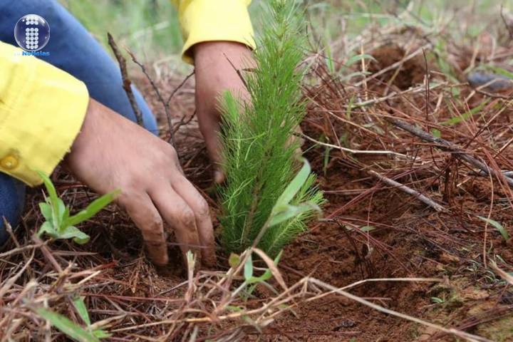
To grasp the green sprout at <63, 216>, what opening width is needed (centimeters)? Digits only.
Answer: 7.0
